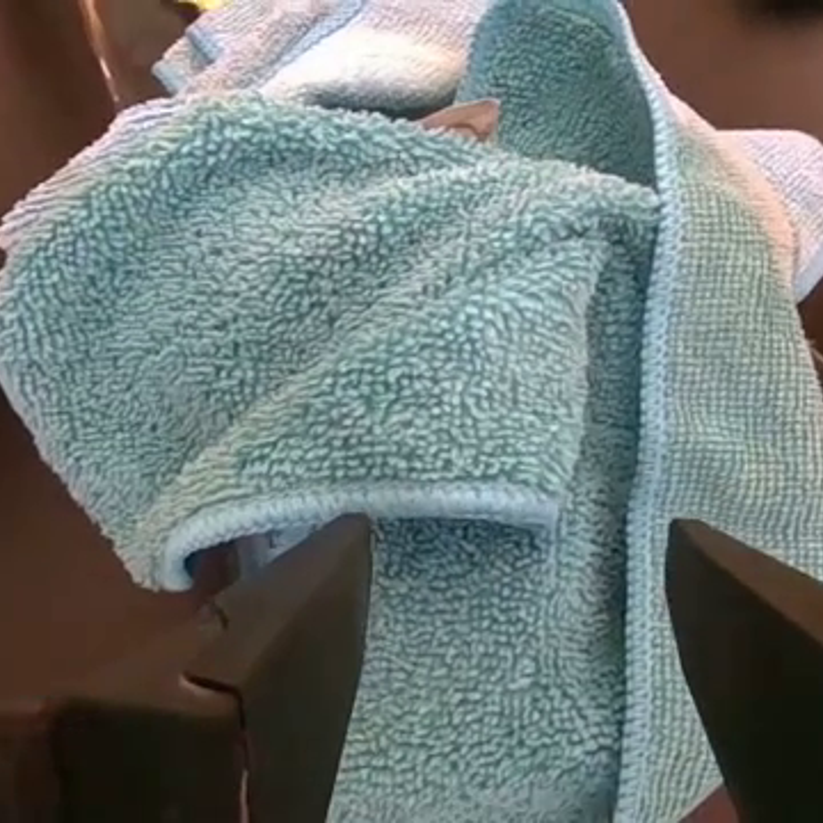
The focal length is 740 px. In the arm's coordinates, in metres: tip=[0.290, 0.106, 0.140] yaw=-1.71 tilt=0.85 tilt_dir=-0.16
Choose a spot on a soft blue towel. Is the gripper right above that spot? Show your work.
Soft blue towel: pixel (344, 312)
Going straight down, the gripper lands at: (509, 598)
Error right in the picture ≈ -0.032 m
Error up in the picture ≈ 0.050 m
Picture right, in the arm's axes = (cos(yaw), sin(yaw)) = (cos(-1.71), sin(-1.71)) = (-0.139, -0.990)
Picture up, in the arm's axes = (-sin(yaw), cos(yaw)) = (0.990, -0.139)
Move = error right * picture right + error up * picture up = -0.032 * (-0.139, -0.990) + 0.050 * (0.990, -0.139) = (0.054, 0.025) m
Target = tip + move = (0.290, 0.106) + (0.054, 0.025) = (0.344, 0.131) m
Distance to move = sqrt(0.054^2 + 0.025^2) = 0.060 m
Lined up (within 0.02 m)? 0.060 >= 0.02, so no
